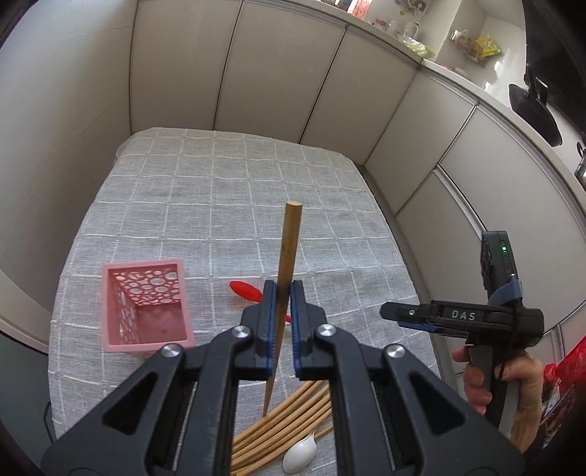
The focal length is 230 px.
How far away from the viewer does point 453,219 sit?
0.679m

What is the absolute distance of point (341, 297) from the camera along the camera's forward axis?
0.323 metres

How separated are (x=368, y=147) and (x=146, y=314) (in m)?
1.228

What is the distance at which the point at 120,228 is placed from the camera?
0.275m

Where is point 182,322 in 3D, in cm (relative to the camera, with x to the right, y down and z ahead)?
(-11.7, 10.6, 22.9)

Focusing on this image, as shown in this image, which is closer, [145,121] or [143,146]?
[143,146]

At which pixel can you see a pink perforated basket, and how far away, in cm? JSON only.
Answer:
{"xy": [145, 304], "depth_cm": 21.8}

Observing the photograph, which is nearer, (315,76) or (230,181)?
(230,181)

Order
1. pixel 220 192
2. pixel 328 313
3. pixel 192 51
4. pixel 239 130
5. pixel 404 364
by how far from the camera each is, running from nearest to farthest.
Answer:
pixel 404 364 → pixel 328 313 → pixel 220 192 → pixel 192 51 → pixel 239 130

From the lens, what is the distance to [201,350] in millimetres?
72

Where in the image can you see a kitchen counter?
(457, 80)

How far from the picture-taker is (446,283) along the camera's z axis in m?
0.696

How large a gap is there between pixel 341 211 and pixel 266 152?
0.717ft

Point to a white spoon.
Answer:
(299, 458)

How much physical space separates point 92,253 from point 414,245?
3.543ft

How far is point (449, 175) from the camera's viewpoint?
68.5 cm

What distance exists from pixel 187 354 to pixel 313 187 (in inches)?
17.50

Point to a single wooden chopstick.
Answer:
[289, 242]

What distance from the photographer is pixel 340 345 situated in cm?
7.2

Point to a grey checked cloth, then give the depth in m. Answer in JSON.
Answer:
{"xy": [220, 190], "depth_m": 0.390}

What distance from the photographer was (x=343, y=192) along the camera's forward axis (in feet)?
1.642

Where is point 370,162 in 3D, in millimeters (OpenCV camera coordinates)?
(499, -394, 1173)
